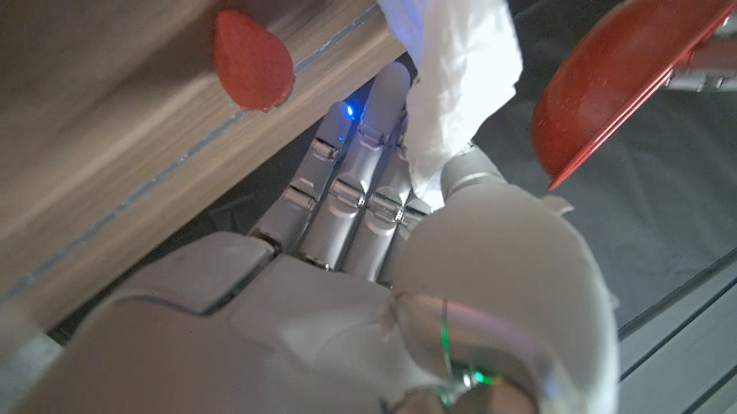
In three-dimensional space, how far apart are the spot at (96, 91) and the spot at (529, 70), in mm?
670 mm

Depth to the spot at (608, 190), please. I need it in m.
0.617 m

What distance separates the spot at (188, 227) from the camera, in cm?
49.2 cm

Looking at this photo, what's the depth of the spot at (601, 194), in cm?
61.6 cm

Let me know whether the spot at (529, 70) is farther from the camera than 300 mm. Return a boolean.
True

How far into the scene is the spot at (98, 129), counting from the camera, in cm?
14.7 cm

